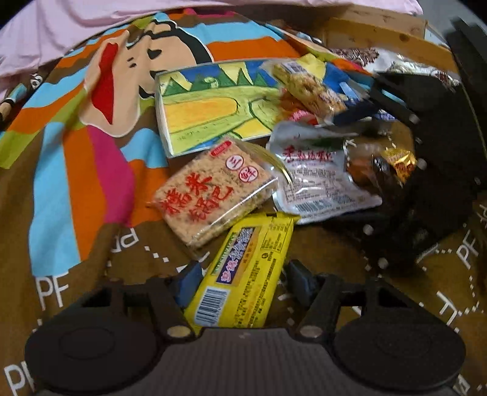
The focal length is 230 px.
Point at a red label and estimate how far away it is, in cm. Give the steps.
Position in the image: (227, 143)
Endpoints: (211, 155), (230, 141)
Apparent span = sqrt((230 - 211)^2 + (155 - 141)^2) = 24 px
Physical span: about 2.2 cm
Distance from the camera = focal length * physical span / apparent span = 230 * 2.2 / 24 = 21.1 cm
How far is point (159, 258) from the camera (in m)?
0.159
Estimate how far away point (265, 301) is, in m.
0.119
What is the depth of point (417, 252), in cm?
11.6
